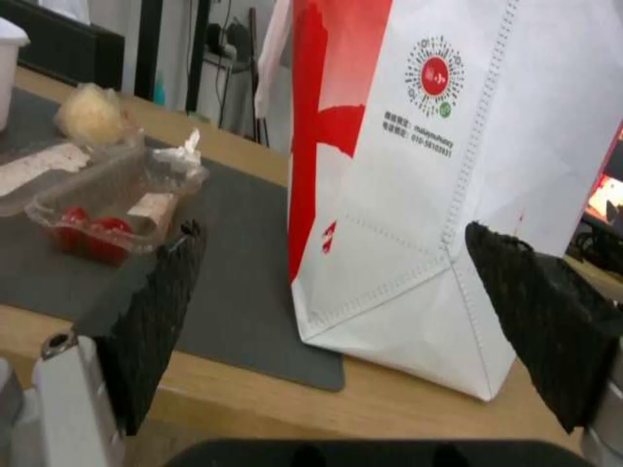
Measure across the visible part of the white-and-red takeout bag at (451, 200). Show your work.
Actual size ≈ 25.6 cm
Opposite edges: (289, 200), (585, 200)
Size in the image = 585 - 289 = 296 px
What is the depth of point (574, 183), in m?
0.254
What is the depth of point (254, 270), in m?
0.358
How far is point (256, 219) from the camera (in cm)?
45.9
